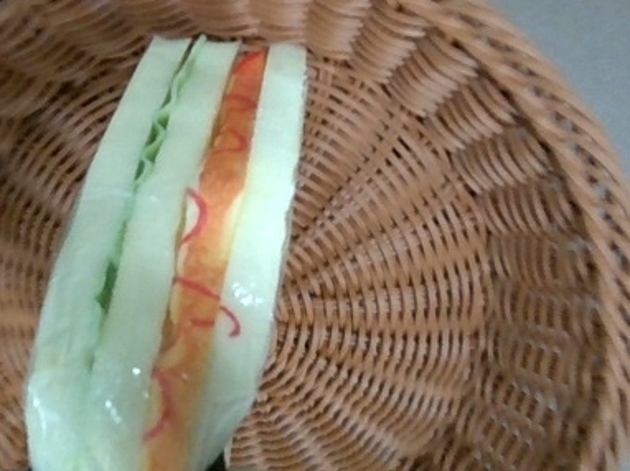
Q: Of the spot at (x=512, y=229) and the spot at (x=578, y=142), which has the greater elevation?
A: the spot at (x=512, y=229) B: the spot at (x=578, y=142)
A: B
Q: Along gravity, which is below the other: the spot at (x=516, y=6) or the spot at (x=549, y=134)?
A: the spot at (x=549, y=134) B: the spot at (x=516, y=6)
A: B
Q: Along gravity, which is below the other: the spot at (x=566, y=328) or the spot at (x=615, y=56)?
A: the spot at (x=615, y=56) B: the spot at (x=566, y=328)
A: A
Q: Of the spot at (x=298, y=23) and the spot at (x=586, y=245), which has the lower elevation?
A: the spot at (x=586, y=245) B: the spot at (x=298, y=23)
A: B
